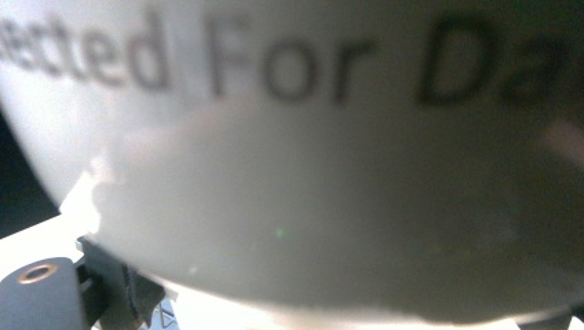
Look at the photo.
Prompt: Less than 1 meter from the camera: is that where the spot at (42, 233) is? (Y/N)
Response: Y

